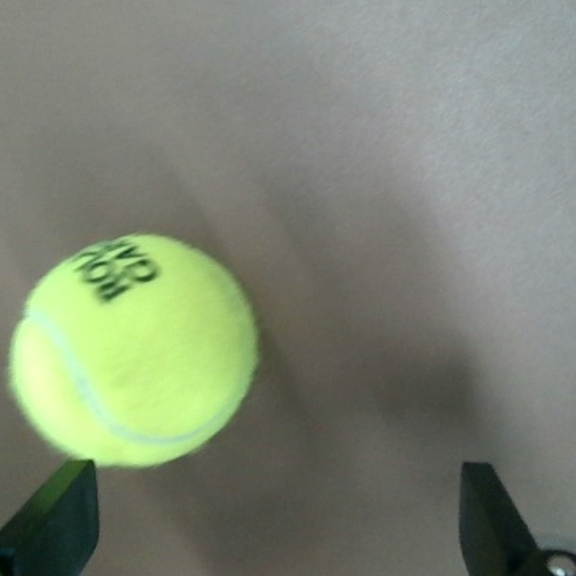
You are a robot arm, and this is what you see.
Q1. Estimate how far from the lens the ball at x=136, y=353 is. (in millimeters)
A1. Approx. 147 millimeters.

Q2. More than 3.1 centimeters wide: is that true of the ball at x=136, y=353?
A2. Yes.

